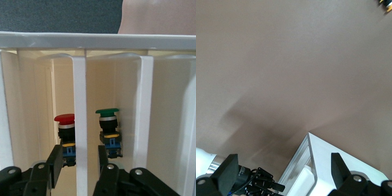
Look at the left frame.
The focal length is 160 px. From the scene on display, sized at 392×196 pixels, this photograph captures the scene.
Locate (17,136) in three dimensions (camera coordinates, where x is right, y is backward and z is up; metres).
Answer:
(-0.074, -0.142, -0.036)

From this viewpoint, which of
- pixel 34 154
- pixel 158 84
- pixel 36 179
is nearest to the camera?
pixel 36 179

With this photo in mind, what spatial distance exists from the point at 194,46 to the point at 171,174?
0.175 m

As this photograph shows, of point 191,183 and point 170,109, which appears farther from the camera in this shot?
point 170,109

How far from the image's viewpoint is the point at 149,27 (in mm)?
338

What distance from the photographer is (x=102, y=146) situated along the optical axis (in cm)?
15.6

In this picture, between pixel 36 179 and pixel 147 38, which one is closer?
pixel 36 179

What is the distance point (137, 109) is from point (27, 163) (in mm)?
136

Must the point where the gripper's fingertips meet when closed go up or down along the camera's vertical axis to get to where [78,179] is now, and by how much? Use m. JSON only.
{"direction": "down", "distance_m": 0.022}

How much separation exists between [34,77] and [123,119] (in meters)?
0.144

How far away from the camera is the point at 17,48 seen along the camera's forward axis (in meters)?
0.131

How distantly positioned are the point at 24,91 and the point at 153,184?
14.9cm

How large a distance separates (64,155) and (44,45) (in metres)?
0.143

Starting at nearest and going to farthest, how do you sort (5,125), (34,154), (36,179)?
1. (36,179)
2. (5,125)
3. (34,154)

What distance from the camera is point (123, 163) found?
23.5 cm

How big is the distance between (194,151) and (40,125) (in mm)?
215

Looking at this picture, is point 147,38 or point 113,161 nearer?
point 147,38

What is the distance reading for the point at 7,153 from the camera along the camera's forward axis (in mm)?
126

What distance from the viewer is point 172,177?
0.226 metres

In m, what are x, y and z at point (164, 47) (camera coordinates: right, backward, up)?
(0.063, -0.154, 0.048)

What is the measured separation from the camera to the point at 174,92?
0.221 metres

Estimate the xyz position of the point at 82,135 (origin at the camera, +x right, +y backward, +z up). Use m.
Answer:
(-0.016, -0.159, -0.038)

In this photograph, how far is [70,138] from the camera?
9.05 inches

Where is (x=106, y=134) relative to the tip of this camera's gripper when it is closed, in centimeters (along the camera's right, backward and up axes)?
(3.2, -8.5, 0.6)

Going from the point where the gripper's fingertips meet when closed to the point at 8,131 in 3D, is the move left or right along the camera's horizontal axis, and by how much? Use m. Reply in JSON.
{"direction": "left", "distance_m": 0.053}

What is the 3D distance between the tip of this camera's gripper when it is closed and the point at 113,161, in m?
0.100

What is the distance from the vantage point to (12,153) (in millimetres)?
128
